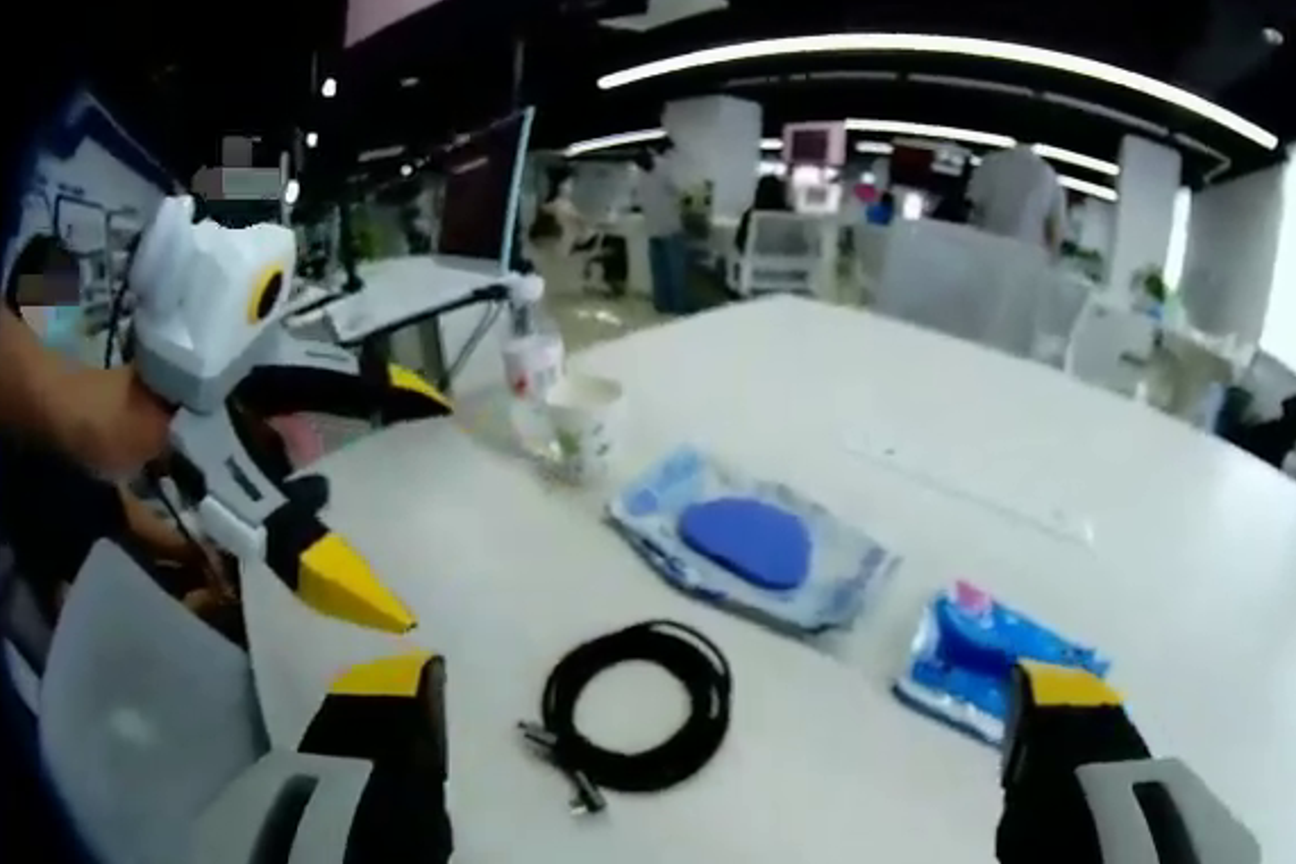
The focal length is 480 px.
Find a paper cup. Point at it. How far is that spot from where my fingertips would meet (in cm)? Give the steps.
Where the fingertips would meet: pixel (758, 650), depth ≈ 12.8 cm
Paper cup: pixel (577, 391), depth ≈ 44.1 cm
Forward = object depth − fingertip depth = 44.1 − 12.8 = 31.3 cm
Right of the fingertips ≈ -14.4 cm
Down from the fingertips ≈ -11.6 cm
Straight-line distance = √(forward² + right² + down²) = √(31.3² + (-14.4)² + (-11.6)²) = 36.4 cm
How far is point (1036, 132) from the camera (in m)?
3.63
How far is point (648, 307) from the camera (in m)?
3.83
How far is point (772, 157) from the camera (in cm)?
490.4
